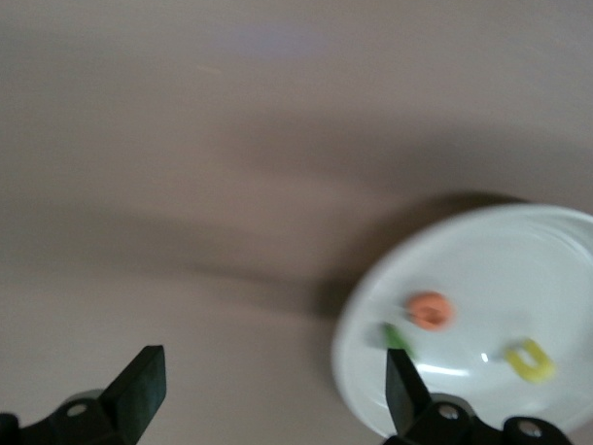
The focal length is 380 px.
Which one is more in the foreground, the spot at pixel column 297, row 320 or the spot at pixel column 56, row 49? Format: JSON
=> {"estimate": "spot at pixel column 56, row 49"}
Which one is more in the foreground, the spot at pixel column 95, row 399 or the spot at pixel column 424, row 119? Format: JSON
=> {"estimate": "spot at pixel column 95, row 399"}
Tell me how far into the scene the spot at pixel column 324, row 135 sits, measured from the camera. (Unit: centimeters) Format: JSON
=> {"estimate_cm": 20.4}
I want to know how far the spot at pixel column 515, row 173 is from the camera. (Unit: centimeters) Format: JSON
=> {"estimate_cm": 21.3}
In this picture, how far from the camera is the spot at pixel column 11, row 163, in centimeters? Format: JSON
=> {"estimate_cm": 20.9}
